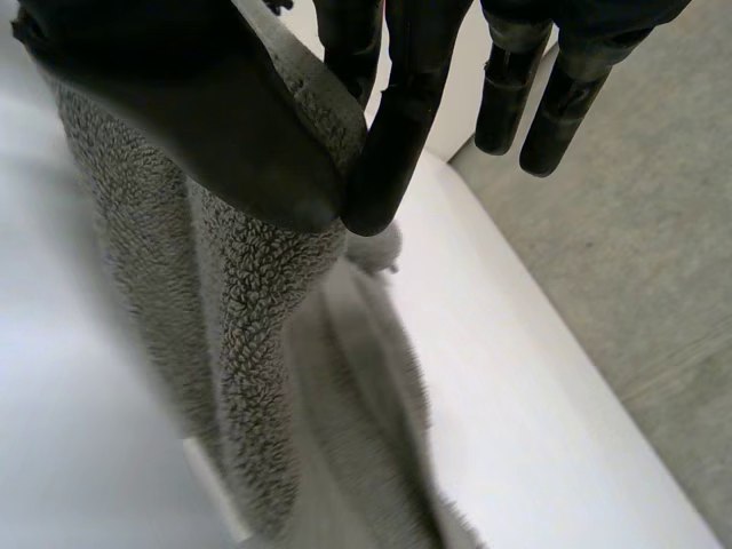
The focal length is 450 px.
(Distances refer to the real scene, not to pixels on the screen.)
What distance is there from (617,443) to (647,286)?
23.2 centimetres

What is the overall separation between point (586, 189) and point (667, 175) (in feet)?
0.376

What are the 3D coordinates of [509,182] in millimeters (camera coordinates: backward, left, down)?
(-847, -278, -166)

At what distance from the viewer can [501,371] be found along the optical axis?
444 mm

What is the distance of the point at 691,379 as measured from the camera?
0.552 metres

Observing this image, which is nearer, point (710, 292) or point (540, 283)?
point (710, 292)

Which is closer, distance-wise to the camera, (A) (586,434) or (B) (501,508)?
(B) (501,508)

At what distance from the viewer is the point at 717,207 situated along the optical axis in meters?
0.578

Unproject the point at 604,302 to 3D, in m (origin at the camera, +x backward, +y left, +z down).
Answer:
(-0.656, -0.355, 0.046)

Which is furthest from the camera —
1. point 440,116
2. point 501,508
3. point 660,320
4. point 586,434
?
point 440,116

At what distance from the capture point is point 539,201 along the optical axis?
0.785 metres

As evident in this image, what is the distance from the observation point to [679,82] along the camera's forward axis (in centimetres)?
65.6

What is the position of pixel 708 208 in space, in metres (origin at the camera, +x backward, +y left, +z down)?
(-0.586, -0.455, -0.082)

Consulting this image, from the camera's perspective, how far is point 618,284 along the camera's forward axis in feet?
2.124

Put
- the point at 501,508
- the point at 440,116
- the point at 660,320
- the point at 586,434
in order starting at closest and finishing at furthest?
1. the point at 501,508
2. the point at 586,434
3. the point at 660,320
4. the point at 440,116

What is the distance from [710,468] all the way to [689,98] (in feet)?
1.627

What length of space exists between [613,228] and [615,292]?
100 millimetres

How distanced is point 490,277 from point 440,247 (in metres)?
0.095

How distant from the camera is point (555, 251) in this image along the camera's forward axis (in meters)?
0.737

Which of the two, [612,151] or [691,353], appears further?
[612,151]

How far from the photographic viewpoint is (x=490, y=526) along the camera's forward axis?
0.921ft

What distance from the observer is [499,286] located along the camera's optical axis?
0.615 m

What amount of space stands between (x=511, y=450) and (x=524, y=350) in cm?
18.4
